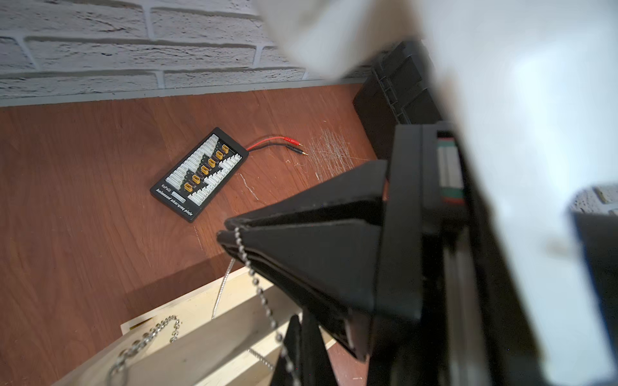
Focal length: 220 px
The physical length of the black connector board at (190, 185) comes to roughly 14.1 centimetres.
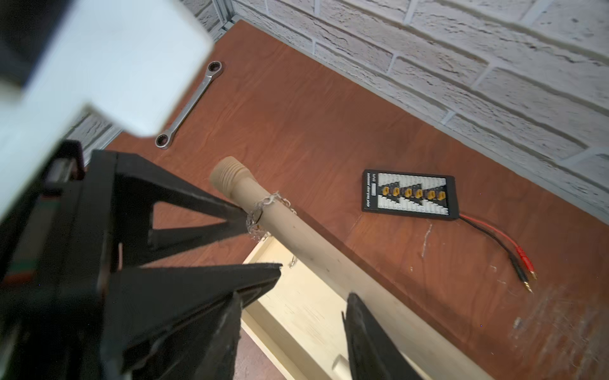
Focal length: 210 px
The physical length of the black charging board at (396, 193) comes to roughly 14.5 centimetres.
